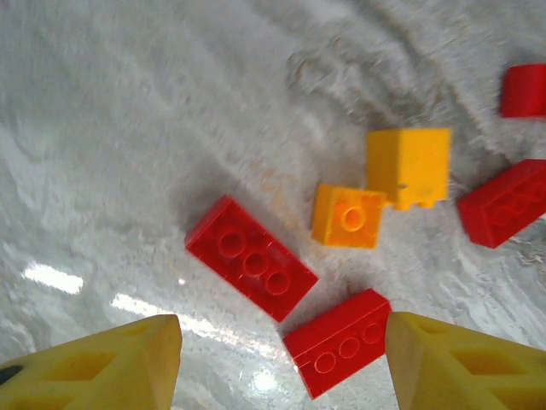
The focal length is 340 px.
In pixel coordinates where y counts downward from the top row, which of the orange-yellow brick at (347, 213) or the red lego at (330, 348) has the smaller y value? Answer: the orange-yellow brick
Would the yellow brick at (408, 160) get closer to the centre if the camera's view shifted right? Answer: yes
